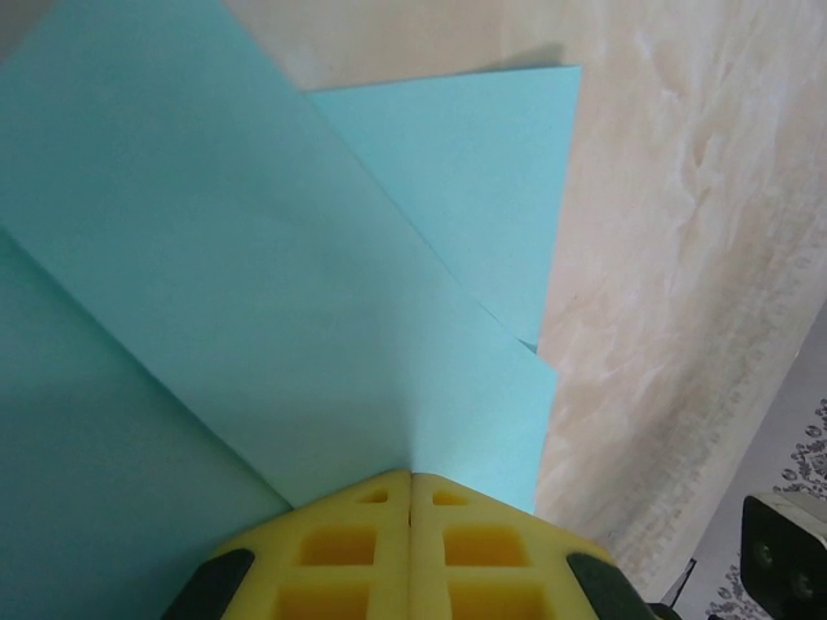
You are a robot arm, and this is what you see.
Prompt: Check: the layered blue folds at 323,258 lies to the left of the end effector?
[A] No
[B] Yes
Response: [B]

Prompt: How far into the scene is the layered blue folds at 323,258, counting from the camera?
[A] 2.4 in
[B] 1.6 in
[C] 3.9 in
[D] 1.0 in
Response: [A]

